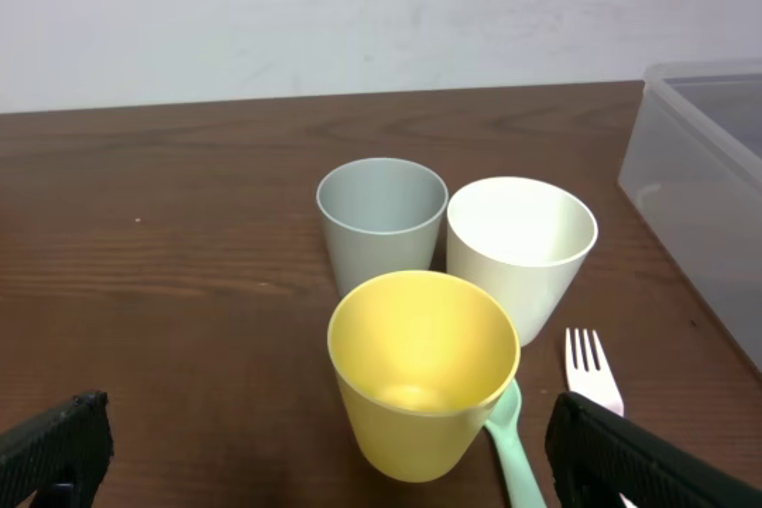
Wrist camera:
[request] If a pan meant to centre the container at column 696, row 164 went the wrong way, which edge of the view would the container at column 696, row 164 drift toward, right or left?
[reply] Right.
[request] If the camera image were accidentally flipped horizontally once, which side of the gripper would the yellow cup be on, right or left?
[reply] Left.
[request] Would cropping away the right half of the photo leave the container at column 696, row 164 in it?
[reply] No.
